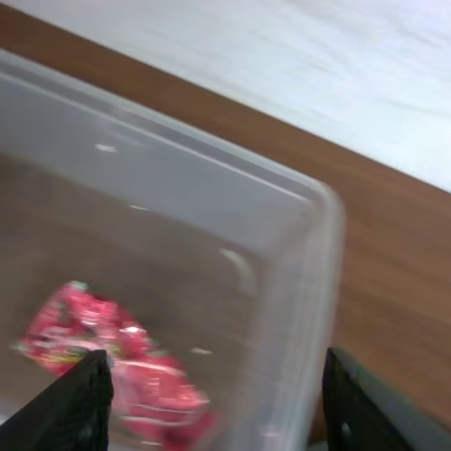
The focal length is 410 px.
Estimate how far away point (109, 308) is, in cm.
28.4
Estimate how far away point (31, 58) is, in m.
0.39
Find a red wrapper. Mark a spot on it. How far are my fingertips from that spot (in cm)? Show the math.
Where the fingertips would meet: pixel (216, 369), depth ~ 9.5 cm
Red wrapper: pixel (82, 323), depth ~ 27.5 cm
Forward = object depth - fingertip depth = 27.5 - 9.5 = 18.0 cm
Right of the fingertips ~ -9.3 cm
Down from the fingertips ~ 3.3 cm
Straight-line distance = sqrt(forward**2 + right**2 + down**2) = sqrt(18.0**2 + (-9.3)**2 + 3.3**2) = 20.5 cm
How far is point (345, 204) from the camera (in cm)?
38.3
